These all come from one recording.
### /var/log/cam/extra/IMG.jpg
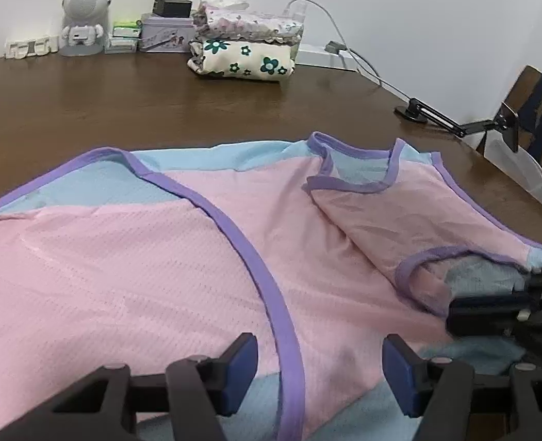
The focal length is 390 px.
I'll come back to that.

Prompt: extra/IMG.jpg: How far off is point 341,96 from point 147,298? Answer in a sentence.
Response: My estimate is 485mm.

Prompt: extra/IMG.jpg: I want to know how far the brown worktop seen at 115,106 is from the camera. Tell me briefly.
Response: Around 403mm.

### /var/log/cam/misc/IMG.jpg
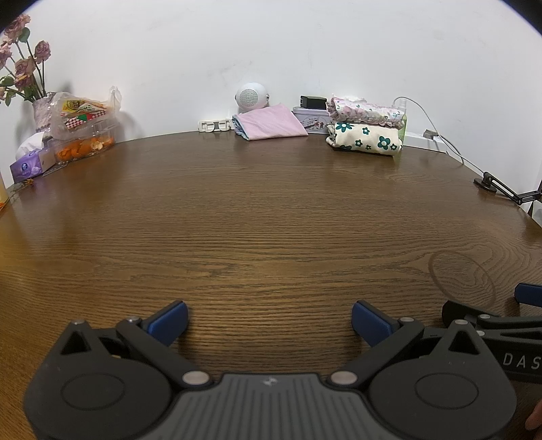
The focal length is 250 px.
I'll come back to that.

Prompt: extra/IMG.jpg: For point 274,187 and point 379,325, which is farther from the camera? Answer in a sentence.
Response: Point 274,187 sits farther back.

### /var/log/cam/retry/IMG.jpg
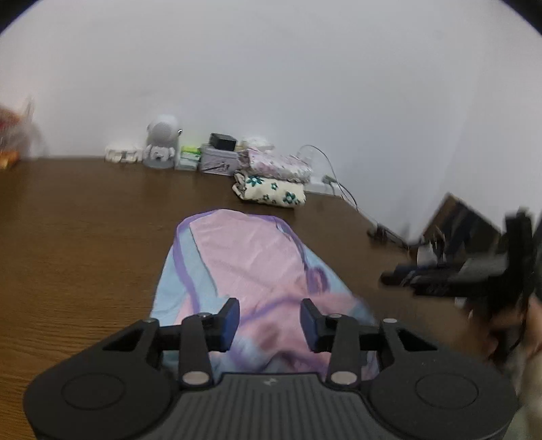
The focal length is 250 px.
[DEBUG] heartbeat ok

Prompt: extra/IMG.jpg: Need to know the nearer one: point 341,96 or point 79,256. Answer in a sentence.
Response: Point 79,256 is closest.

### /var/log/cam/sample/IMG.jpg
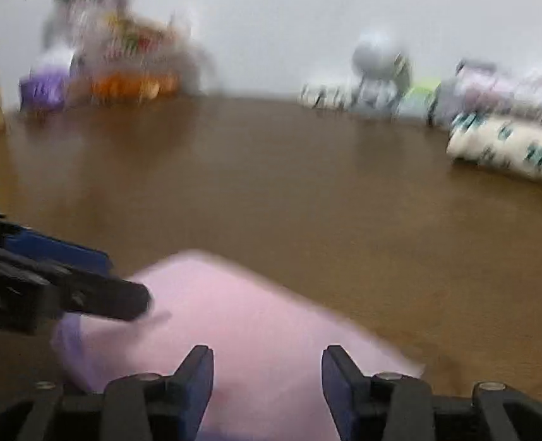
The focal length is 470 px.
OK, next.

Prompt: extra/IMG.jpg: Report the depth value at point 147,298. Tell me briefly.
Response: About 205mm from the camera.

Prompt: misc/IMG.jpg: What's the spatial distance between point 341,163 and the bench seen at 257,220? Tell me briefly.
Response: Close to 225mm.

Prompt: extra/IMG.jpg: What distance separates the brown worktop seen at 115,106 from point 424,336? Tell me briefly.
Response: approx 386mm

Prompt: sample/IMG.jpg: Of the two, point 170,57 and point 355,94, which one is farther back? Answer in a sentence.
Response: It's point 170,57.

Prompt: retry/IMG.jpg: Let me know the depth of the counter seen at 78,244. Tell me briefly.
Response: About 268mm from the camera.

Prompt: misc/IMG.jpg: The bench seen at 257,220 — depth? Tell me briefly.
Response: Depth: 252mm.

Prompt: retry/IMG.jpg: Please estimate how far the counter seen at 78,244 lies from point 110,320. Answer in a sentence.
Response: I'd say 140mm.

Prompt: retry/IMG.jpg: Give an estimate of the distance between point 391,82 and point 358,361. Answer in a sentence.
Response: That's roughly 950mm.

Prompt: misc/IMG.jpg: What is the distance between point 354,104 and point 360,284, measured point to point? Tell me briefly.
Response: Looks like 383mm.

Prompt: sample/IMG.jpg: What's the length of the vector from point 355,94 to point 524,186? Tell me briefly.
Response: Somewhere around 377mm.

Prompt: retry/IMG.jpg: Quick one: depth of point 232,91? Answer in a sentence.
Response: Its depth is about 570mm.

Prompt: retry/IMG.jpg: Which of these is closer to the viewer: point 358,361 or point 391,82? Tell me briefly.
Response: point 358,361

